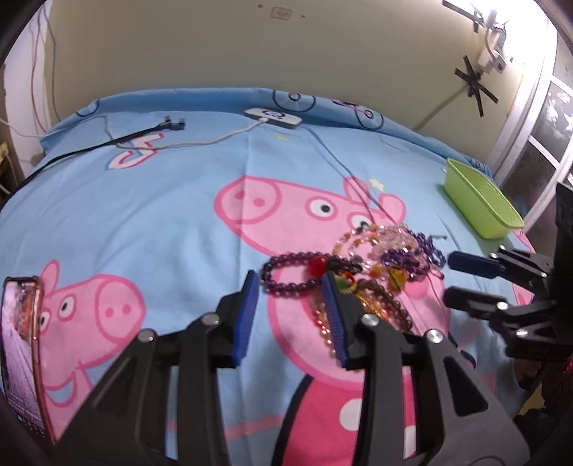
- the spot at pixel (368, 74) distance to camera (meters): 0.35
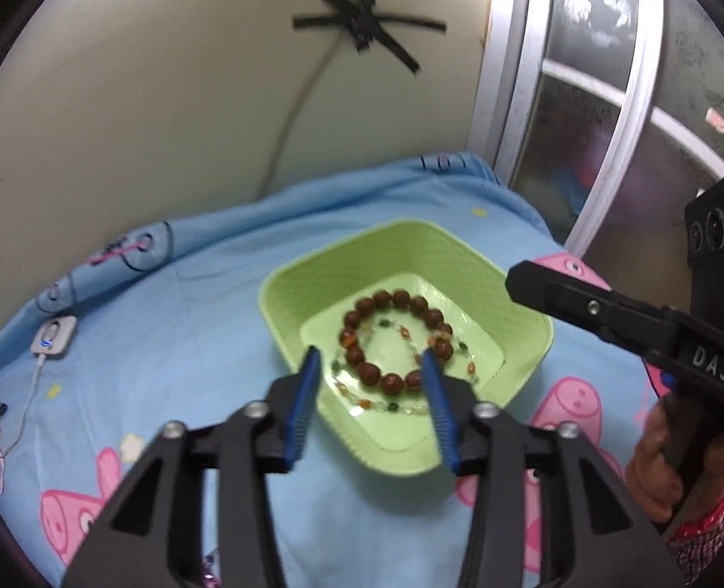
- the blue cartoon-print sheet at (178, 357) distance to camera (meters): 0.21
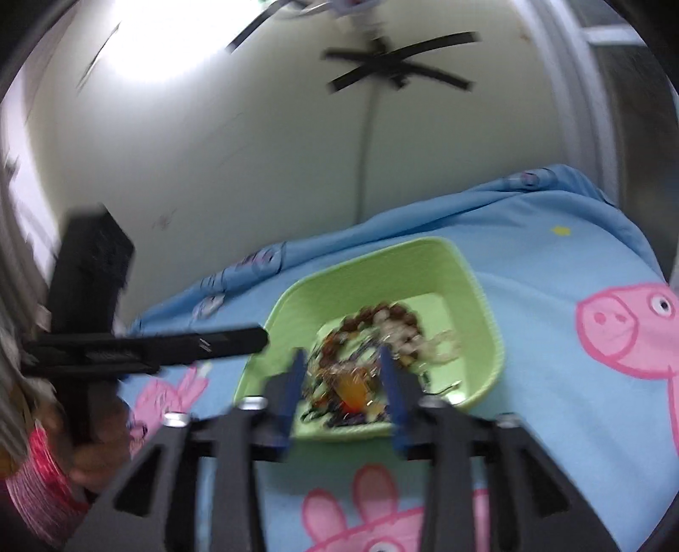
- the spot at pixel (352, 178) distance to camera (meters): 0.36
